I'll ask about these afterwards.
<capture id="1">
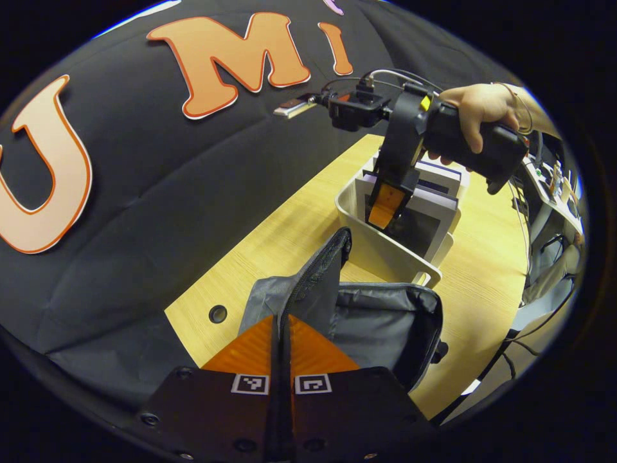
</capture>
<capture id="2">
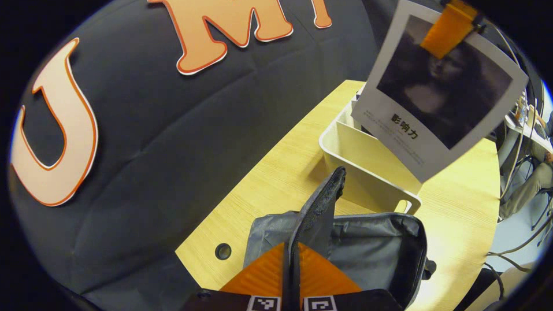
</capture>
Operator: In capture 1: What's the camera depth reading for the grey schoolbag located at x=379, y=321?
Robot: 35.4 cm
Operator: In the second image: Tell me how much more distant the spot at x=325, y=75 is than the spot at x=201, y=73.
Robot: 39.8 cm
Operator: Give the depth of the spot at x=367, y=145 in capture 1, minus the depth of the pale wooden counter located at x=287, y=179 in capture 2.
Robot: 27.3 cm
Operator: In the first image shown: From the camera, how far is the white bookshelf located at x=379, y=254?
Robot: 38.2 cm
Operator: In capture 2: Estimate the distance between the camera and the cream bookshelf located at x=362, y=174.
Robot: 31.9 cm
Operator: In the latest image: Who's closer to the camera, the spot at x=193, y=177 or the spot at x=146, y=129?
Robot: the spot at x=146, y=129
